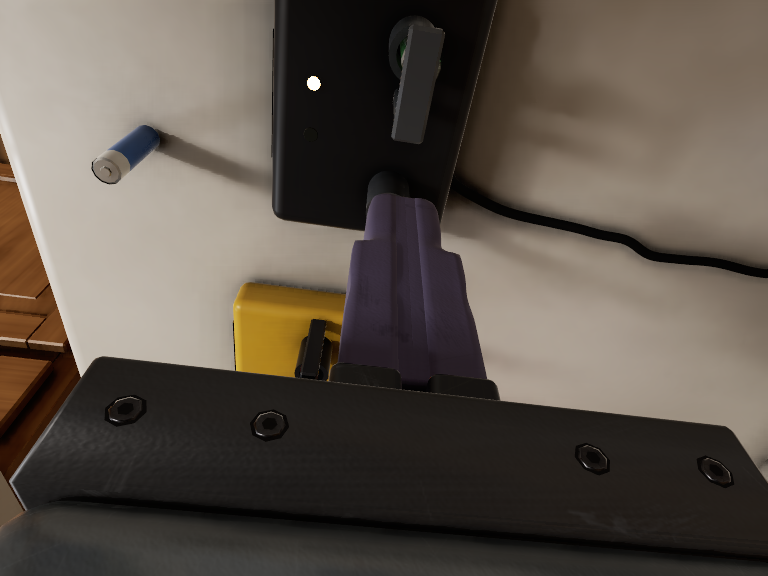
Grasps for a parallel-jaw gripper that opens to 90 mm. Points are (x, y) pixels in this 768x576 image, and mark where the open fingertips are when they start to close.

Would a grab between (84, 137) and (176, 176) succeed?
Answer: Yes

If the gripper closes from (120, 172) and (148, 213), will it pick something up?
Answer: No

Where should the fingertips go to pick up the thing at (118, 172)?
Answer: [[103, 121], [158, 176]]

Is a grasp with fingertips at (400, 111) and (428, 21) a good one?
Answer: No

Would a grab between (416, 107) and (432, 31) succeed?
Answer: No

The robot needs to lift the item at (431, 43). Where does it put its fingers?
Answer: [[369, 61], [456, 75]]

